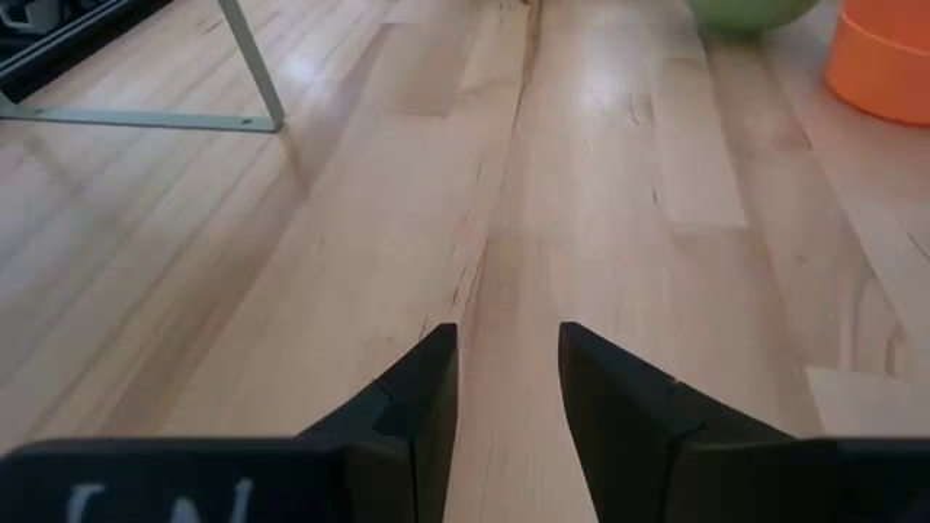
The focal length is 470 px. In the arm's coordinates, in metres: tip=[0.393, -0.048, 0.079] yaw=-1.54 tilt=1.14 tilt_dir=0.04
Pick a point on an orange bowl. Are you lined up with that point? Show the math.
Orange bowl: pixel (879, 55)
Where the gripper would land if lowered vertically: (501, 484)
Offset right in the image ~ 0.241 m
Offset up in the image ~ 0.229 m
Image right, in the arm's axes = (cos(yaw), sin(yaw)) = (cos(-1.54), sin(-1.54)) = (0.031, -1.000)
Image up, in the arm's axes = (-sin(yaw), cos(yaw)) = (1.000, 0.031)
Move = offset right * image right + offset up * image up = 0.241 * (0.031, -1.000) + 0.229 * (1.000, 0.031) = (0.236, -0.234) m
Target = tip + move = (0.393, -0.048) + (0.236, -0.234) = (0.629, -0.282) m
Length of the move = sqrt(0.236**2 + (-0.234)**2) = 0.332 m
Lined up (within 0.02 m)? 0.332 >= 0.02, so no
